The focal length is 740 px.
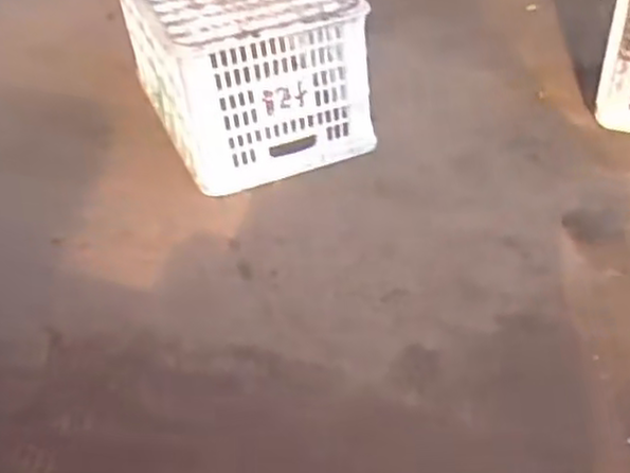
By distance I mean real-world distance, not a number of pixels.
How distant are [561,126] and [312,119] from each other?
0.464m

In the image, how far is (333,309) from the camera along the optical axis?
1129 millimetres

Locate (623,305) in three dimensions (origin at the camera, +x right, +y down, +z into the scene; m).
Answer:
(0.461, 0.101, 1.062)

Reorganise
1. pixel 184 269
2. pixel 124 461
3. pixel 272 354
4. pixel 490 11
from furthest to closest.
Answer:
pixel 490 11, pixel 184 269, pixel 272 354, pixel 124 461

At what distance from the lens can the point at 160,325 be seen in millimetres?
1139

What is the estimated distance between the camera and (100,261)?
123.0 centimetres

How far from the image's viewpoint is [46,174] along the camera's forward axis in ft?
5.000

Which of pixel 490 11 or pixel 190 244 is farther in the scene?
pixel 490 11

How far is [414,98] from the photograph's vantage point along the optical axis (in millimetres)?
1494

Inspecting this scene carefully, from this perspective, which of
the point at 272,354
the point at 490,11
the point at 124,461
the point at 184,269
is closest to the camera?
the point at 124,461

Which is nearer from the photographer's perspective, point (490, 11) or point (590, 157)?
point (590, 157)

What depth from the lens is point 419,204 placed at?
128.7 cm

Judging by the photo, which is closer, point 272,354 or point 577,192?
point 272,354

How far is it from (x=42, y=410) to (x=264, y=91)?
611 mm

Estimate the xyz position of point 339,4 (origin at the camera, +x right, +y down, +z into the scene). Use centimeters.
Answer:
(4.6, -37.4, 128.6)

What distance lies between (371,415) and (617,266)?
1.529ft

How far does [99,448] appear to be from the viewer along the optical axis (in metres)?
0.982

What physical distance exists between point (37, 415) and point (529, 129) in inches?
37.68

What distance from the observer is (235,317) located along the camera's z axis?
3.721ft

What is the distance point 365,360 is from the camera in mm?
1038

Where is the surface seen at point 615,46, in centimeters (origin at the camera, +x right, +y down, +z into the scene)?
(55.9, -35.2, 137.4)

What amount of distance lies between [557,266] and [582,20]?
0.914 m

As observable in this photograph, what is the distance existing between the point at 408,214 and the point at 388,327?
10.43 inches
